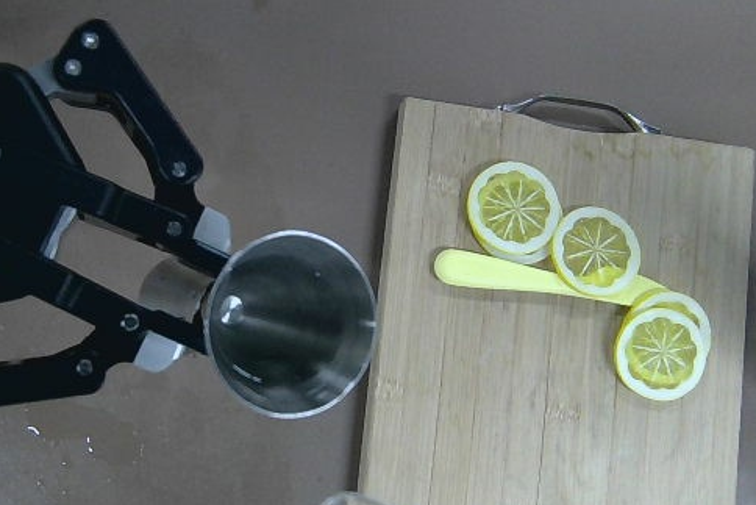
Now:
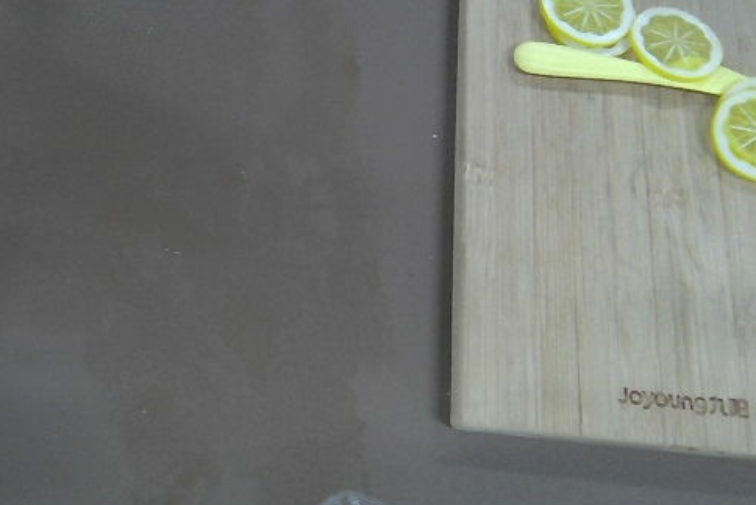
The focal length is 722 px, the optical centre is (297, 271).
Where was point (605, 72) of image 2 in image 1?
[521, 284]
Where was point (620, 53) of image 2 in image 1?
[539, 261]
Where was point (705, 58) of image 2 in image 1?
[621, 269]
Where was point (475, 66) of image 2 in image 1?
[396, 272]
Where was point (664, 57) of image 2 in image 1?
[581, 269]
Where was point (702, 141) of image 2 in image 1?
[605, 354]
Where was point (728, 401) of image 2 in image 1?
out of view
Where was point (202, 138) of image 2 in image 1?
hidden
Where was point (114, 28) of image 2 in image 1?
hidden
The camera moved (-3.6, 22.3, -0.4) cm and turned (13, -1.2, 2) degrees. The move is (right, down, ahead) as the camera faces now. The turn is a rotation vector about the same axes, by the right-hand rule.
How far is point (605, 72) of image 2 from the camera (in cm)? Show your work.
Same point in image 1: (521, 284)
Lens distortion: small
Without the rotation = (521, 284) rotated by (-13, 1.2, -2) degrees = (548, 444)
Shift in y = 444 - 72 = 372 px
Pixels from centre = 444 - 271 = 173 px
Depth = (focal length × move down - pixels from centre × move ahead) / shift = (722 × 22.3 - 173 × (-0.4)) / 372 = (16100.6 - (-69.2)) / 372 = 16169.8 / 372 = 43.5 cm
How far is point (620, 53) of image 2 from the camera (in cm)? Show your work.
Same point in image 1: (539, 261)
Lens distortion: small
Without the rotation = (539, 261) rotated by (-13, 1.2, -2) degrees = (564, 419)
Shift in y = 419 - 53 = 366 px
Pixels from centre = 419 - 271 = 148 px
Depth = (focal length × move down - pixels from centre × move ahead) / shift = (722 × 22.3 - 148 × (-0.4)) / 366 = (16100.6 - (-59.2)) / 366 = 16159.8 / 366 = 44.2 cm
